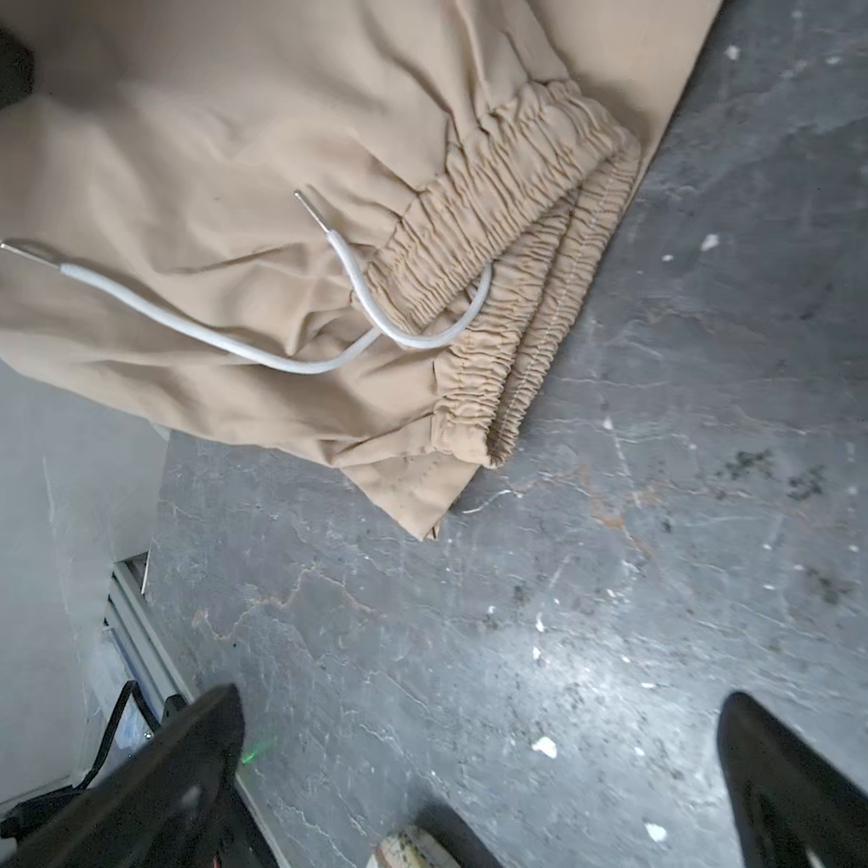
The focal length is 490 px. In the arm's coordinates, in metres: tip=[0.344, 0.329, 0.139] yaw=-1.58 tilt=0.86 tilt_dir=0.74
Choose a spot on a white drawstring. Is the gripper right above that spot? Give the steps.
White drawstring: pixel (77, 273)
Where the gripper would land: (672, 601)
Offset right in the image ≈ -0.190 m
Offset up in the image ≈ 0.127 m
Image right, in the arm's axes = (cos(yaw), sin(yaw)) = (cos(-1.58), sin(-1.58)) = (-0.009, -1.000)
Image up, in the arm's axes = (-sin(yaw), cos(yaw)) = (1.000, -0.009)
Move = offset right × image right + offset up × image up = -0.190 × (-0.009, -1.000) + 0.127 × (1.000, -0.009) = (0.129, 0.189) m
Goal = tip + move = (0.344, 0.329) + (0.129, 0.189) = (0.473, 0.518) m
Distance to move = √(0.129² + 0.189²) = 0.229 m
Lined up (within 0.02 m)? 0.229 ≥ 0.02, so no
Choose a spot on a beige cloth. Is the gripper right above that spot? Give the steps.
Beige cloth: pixel (419, 110)
Where the gripper would land: (672, 601)
Offset right in the image ≈ -0.060 m
Offset up in the image ≈ 0.175 m
Image right, in the arm's axes = (cos(yaw), sin(yaw)) = (cos(-1.58), sin(-1.58)) = (-0.009, -1.000)
Image up, in the arm's axes = (-sin(yaw), cos(yaw)) = (1.000, -0.009)
Move = offset right × image right + offset up × image up = -0.060 × (-0.009, -1.000) + 0.175 × (1.000, -0.009) = (0.176, 0.058) m
Goal = tip + move = (0.344, 0.329) + (0.176, 0.058) = (0.520, 0.387) m
Distance to move = √(0.176² + 0.058²) = 0.185 m
Lined up (within 0.02 m)? 0.185 ≥ 0.02, so no
